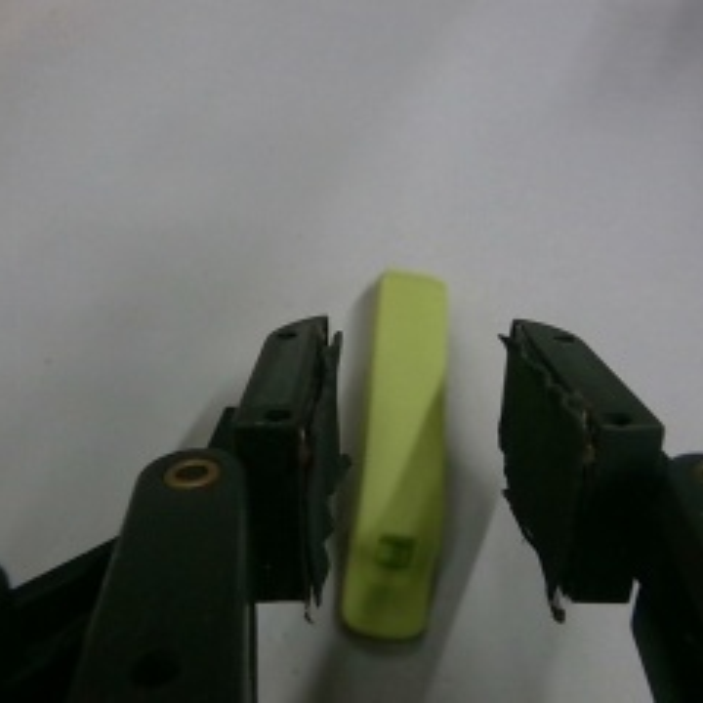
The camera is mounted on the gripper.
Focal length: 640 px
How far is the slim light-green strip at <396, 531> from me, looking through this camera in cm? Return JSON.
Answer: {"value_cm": 10}
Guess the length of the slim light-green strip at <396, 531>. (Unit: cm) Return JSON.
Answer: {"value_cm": 6}
